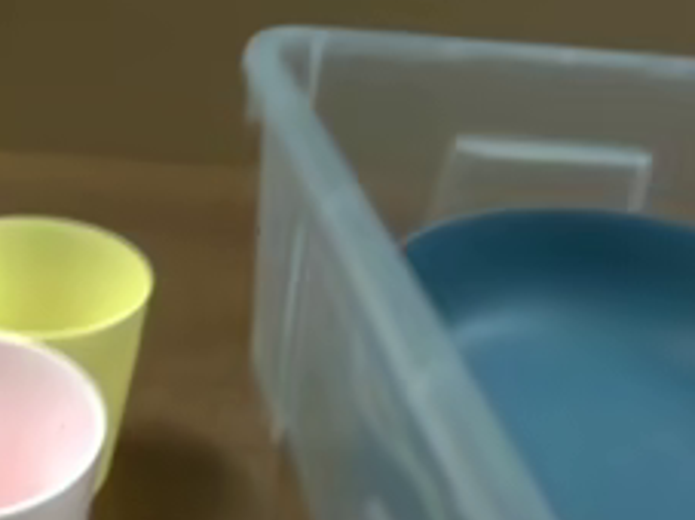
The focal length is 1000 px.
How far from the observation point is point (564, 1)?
61.2 cm

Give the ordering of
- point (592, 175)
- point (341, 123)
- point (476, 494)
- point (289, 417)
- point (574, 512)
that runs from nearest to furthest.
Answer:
point (476, 494) < point (574, 512) < point (289, 417) < point (341, 123) < point (592, 175)

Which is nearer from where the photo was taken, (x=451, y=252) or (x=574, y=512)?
(x=574, y=512)

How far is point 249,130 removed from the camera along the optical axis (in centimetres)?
60.8

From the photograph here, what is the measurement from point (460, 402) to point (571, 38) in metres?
0.467

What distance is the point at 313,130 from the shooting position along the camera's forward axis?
31.4 centimetres

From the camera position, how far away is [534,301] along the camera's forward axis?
0.412 metres

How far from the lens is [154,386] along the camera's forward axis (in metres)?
0.402

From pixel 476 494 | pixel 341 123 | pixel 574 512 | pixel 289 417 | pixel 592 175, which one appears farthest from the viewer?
pixel 592 175

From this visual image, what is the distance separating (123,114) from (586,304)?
0.304m

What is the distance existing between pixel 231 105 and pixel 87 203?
4.41 inches

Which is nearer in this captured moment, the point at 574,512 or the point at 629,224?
the point at 574,512

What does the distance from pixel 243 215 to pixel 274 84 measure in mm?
218

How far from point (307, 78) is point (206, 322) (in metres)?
0.125

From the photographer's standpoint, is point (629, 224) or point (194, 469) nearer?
point (194, 469)

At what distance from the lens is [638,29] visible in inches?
24.80

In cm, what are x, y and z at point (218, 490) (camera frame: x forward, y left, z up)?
(35.1, 4.7, -8.3)

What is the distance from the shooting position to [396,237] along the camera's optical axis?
1.433 ft

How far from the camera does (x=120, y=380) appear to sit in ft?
1.008

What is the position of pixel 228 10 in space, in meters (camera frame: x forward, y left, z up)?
(0.572, 0.069, 0.140)

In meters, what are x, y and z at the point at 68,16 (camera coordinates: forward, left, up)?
(0.555, 0.157, 0.136)

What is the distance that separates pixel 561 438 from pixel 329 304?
12.3cm

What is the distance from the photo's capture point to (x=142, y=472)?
13.87 inches
